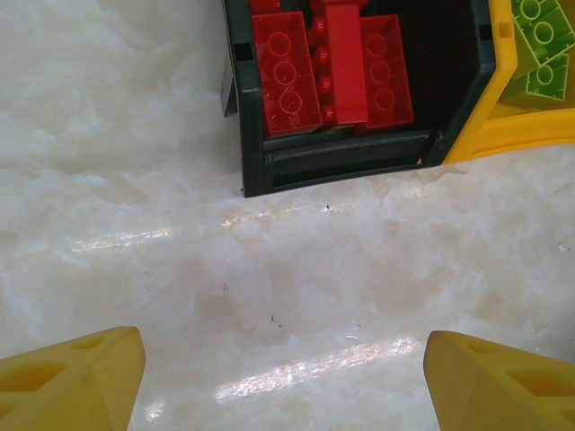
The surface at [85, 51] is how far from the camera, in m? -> About 0.195 m.
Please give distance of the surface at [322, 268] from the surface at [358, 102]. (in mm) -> ~104 mm
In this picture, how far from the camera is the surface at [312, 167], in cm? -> Its depth is about 18.7 cm.
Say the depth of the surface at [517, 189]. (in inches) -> Roughly 10.3 in.
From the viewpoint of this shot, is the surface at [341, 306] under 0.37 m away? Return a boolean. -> true
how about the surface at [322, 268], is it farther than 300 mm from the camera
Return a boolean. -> false
